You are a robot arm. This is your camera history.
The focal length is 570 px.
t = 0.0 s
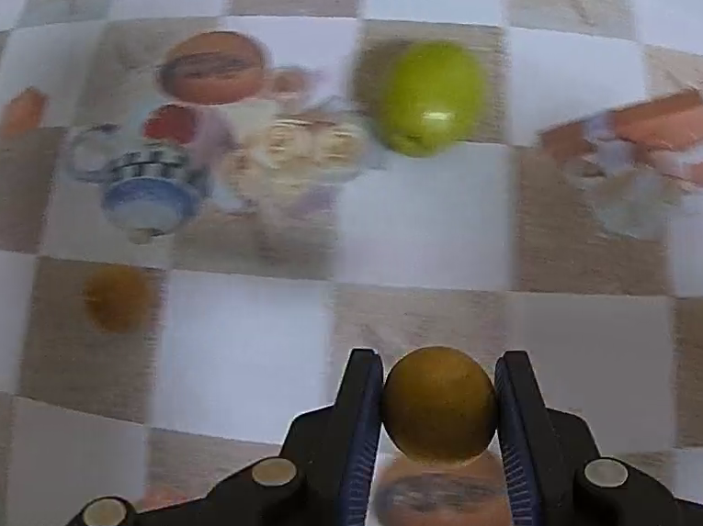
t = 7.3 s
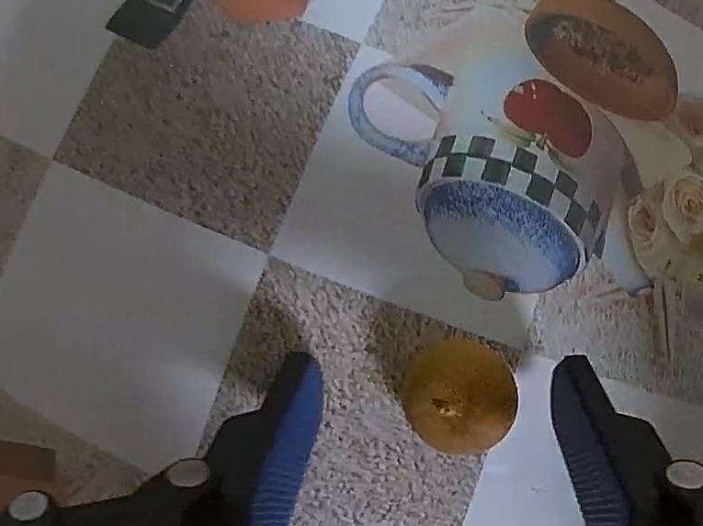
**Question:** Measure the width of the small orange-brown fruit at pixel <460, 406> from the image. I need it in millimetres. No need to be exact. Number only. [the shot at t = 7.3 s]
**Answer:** 26

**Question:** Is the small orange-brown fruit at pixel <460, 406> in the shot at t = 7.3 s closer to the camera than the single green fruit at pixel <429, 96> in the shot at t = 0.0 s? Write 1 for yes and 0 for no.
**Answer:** 1

